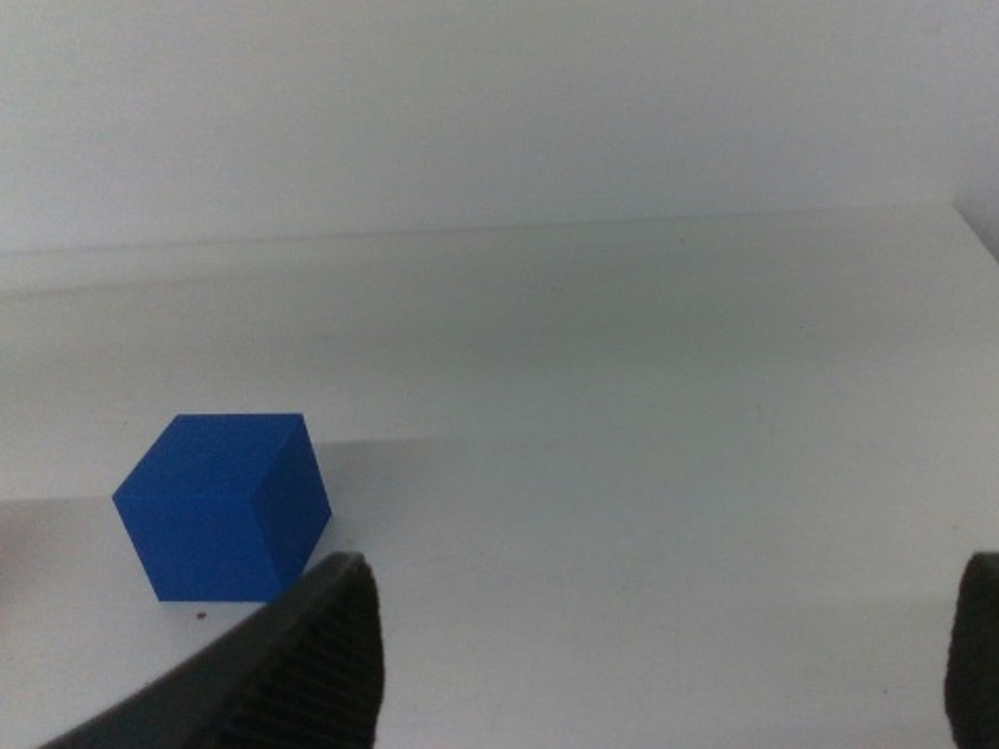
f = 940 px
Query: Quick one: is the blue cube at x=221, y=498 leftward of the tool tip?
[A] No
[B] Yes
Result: B
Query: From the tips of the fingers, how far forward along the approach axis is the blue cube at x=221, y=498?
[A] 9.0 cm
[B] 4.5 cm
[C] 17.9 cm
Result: C
